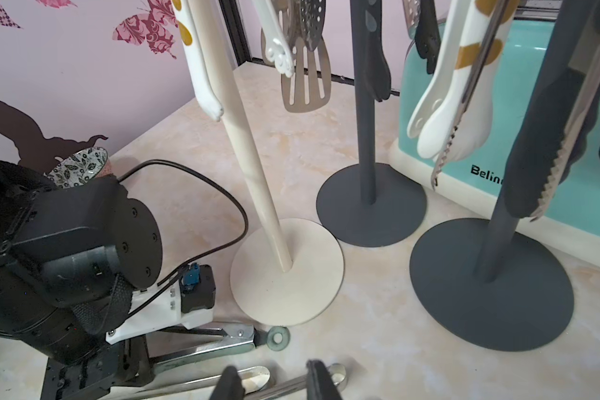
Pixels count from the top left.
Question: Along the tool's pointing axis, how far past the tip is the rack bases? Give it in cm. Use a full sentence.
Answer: To be level with the rack bases, the gripper must still advance 18.3cm.

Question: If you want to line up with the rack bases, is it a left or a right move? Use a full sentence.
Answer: With respect to the fingers, the rack bases is located on the right.

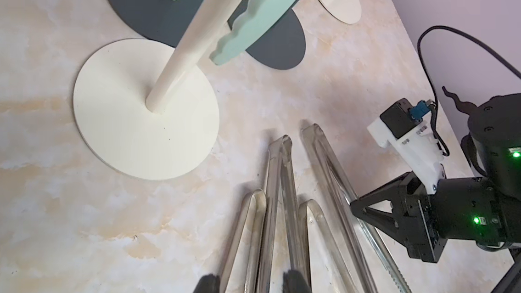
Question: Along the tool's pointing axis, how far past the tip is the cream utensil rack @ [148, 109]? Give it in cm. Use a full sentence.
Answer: To be level with the cream utensil rack @ [148, 109], the gripper must still advance 20.2cm.

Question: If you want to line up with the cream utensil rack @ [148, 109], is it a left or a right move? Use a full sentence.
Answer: With respect to the fingers, the cream utensil rack @ [148, 109] is located on the left.

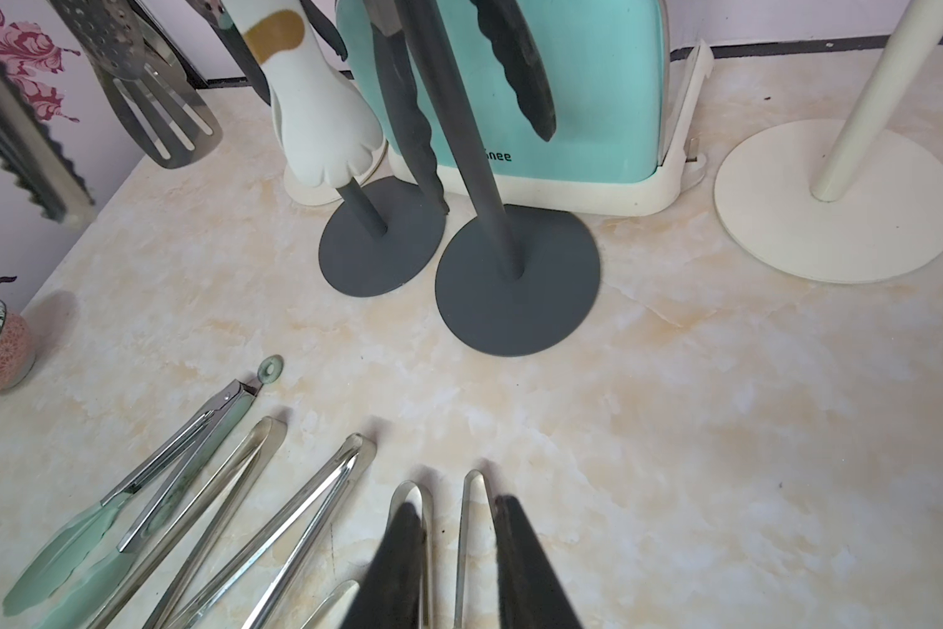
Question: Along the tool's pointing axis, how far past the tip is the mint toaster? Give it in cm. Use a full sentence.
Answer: To be level with the mint toaster, the gripper must still advance 21.2cm.

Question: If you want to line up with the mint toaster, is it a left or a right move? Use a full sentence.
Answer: With respect to the fingers, the mint toaster is located on the right.

